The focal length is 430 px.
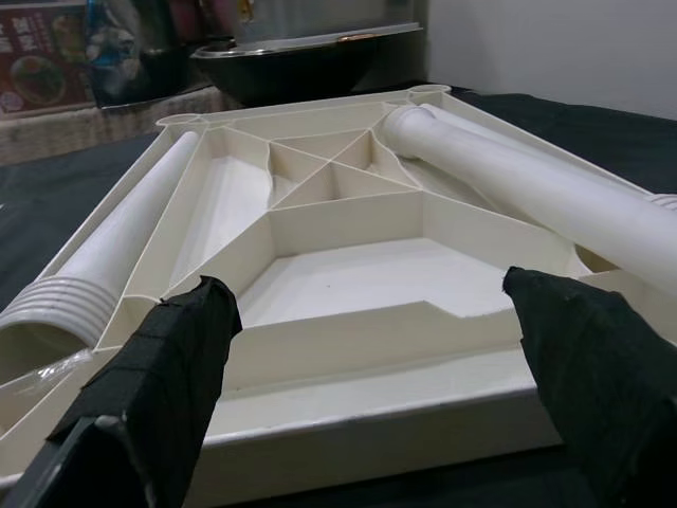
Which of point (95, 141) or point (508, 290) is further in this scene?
point (95, 141)

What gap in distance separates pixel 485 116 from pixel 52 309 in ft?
1.132

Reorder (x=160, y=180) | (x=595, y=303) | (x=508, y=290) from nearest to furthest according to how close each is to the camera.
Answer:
(x=595, y=303) < (x=508, y=290) < (x=160, y=180)

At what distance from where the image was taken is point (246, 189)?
35.8 cm

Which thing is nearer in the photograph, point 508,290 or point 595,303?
point 595,303

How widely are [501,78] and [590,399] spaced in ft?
2.097

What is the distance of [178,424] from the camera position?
0.231ft

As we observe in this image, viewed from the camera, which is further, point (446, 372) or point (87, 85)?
point (87, 85)

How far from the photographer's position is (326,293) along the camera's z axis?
23.0 centimetres

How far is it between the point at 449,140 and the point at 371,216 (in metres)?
0.089

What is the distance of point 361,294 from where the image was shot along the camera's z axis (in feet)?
0.742

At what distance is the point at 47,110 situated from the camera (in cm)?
83.6

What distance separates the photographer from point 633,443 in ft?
0.207

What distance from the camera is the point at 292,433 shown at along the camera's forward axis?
12.8 cm

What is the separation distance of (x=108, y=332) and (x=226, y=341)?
95 mm

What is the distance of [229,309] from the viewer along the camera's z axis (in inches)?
3.92

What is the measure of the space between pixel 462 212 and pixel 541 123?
12.07 inches

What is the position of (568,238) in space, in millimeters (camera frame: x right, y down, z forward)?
(106, -6, 204)

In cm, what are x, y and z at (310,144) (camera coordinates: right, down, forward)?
(-3.0, -9.5, 38.6)

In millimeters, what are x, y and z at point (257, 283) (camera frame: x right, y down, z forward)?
(-48, 18, 243)

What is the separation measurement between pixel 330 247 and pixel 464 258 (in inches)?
3.21

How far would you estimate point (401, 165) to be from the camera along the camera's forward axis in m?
0.331

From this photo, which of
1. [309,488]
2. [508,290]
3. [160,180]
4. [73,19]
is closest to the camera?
[508,290]
